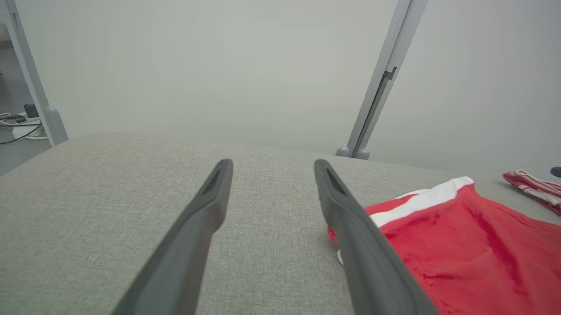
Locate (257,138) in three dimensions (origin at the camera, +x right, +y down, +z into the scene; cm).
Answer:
(-7.2, -4.2, 69.6)

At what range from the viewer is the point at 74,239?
194 mm

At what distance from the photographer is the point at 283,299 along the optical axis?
0.568ft

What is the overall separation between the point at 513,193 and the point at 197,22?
30.66 inches

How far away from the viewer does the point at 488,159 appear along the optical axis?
70.8cm

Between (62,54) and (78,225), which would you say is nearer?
(78,225)

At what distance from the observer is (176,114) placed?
664 millimetres

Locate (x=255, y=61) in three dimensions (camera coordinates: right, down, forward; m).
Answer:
(-0.066, -0.242, 0.578)

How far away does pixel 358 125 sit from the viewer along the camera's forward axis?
2.192 ft

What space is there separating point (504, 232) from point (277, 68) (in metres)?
0.55

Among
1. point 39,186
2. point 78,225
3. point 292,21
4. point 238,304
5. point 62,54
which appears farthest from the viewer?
point 62,54

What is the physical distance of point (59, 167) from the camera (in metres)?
0.28

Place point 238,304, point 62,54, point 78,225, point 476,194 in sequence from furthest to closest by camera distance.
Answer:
point 62,54, point 476,194, point 78,225, point 238,304

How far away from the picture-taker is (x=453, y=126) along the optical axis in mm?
655

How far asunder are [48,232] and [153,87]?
0.52 metres

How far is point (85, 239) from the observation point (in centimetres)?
19.5

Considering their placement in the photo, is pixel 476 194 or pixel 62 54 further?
pixel 62 54

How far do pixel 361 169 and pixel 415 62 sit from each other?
0.40m

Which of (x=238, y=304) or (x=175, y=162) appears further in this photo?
(x=175, y=162)

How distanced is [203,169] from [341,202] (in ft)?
0.88

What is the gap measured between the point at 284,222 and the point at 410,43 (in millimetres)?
577

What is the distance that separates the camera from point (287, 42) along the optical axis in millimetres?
551

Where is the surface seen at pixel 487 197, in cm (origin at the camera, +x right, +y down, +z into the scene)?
(34.7, 7.8, 34.7)
